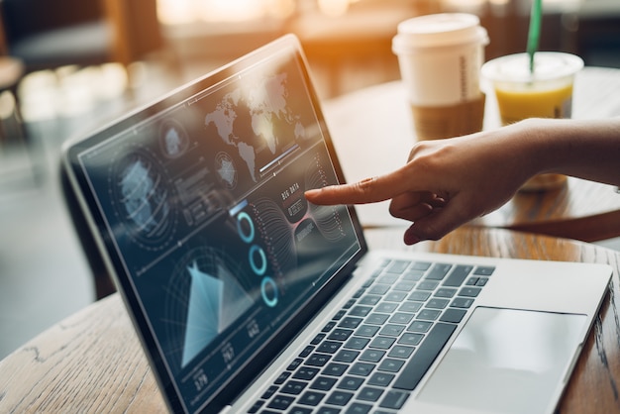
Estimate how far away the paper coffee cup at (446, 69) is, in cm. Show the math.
Opposite edges: (439, 13), (439, 139)
True span ≈ 19.2 cm
Span in the image = 139 - 13 = 126 px
Focal length ≈ 720 px
Distance = focal length × true span / span in the image = 720 × 19.2 / 126 = 109.7 cm
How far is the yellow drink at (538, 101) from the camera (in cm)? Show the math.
Opposite edges: (497, 105), (572, 102)
True span ≈ 10.6 cm
Span in the image = √((572 - 497)² + (105 - 102)²) = 75 px
Distance = focal length × true span / span in the image = 720 × 10.6 / 75 = 101.8 cm
